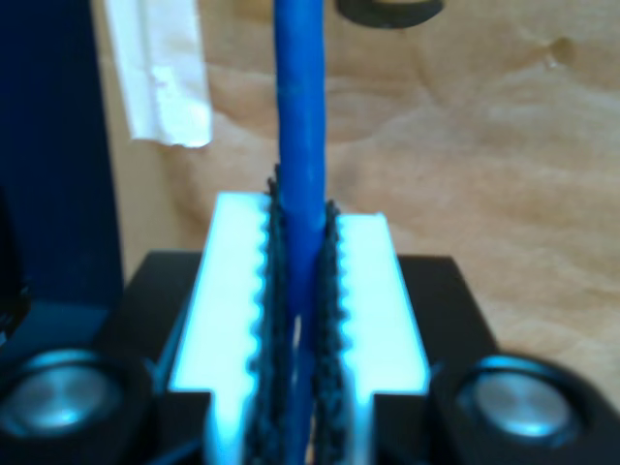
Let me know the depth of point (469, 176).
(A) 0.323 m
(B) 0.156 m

(A) 0.323 m

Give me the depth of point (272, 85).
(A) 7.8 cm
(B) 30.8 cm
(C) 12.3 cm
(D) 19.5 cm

(B) 30.8 cm

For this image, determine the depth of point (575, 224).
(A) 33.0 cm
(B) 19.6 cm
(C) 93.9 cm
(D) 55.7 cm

(A) 33.0 cm

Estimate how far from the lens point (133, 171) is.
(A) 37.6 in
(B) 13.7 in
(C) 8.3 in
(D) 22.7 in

(B) 13.7 in

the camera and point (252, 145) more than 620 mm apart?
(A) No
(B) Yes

(A) No

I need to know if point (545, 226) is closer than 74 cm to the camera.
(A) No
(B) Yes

(B) Yes

